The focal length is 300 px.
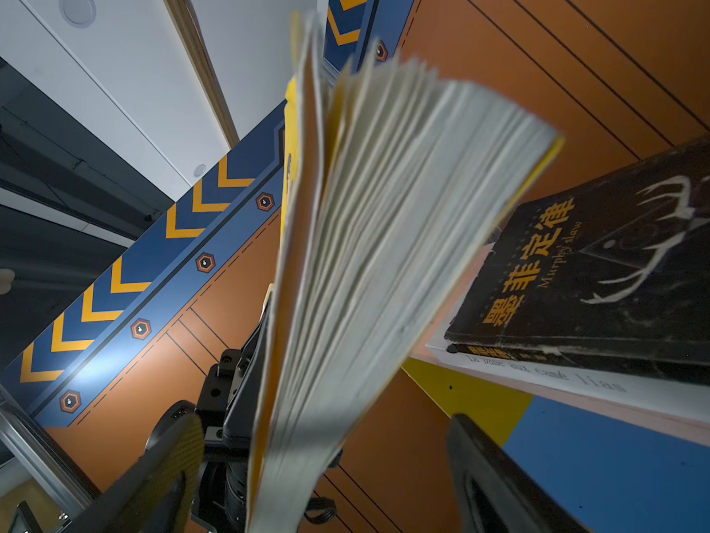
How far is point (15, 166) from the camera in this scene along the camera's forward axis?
6.741 ft

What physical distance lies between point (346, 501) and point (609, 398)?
26.65 inches

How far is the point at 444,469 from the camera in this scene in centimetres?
72.0

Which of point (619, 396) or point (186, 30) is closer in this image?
point (619, 396)

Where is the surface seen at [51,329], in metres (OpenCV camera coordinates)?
(-0.672, 0.132, 0.595)

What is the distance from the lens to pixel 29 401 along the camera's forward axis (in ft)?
1.880

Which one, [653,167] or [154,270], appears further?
[154,270]

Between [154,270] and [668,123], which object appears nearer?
[668,123]

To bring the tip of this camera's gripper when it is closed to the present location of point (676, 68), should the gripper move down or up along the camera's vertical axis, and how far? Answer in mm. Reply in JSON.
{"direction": "up", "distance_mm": 259}

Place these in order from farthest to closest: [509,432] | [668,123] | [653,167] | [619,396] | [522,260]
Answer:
[509,432] > [668,123] > [522,260] > [653,167] > [619,396]

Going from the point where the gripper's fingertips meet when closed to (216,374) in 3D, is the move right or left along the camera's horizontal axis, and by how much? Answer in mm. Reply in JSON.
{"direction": "left", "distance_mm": 92}

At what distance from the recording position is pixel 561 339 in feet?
0.551

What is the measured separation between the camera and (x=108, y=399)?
60.5cm

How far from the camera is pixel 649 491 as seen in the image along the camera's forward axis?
1.225 ft

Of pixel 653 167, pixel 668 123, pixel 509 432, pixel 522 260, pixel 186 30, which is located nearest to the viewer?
pixel 653 167

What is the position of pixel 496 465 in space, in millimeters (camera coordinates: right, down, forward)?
(32, 43, 75)

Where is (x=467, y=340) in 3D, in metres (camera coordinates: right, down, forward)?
(0.083, 0.052, 0.239)

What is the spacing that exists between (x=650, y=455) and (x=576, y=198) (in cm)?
34.5

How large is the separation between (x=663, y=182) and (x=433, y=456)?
2.285 ft

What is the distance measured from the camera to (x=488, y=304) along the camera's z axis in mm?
247

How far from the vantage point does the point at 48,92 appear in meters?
1.189

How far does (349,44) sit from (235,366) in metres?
0.706

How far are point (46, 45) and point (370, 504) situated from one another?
191.7cm

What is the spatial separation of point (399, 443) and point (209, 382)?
61.4cm

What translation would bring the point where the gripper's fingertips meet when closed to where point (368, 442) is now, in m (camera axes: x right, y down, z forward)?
(0.038, 0.324, 0.602)

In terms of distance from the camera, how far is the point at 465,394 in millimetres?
555

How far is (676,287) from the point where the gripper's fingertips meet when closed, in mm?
155
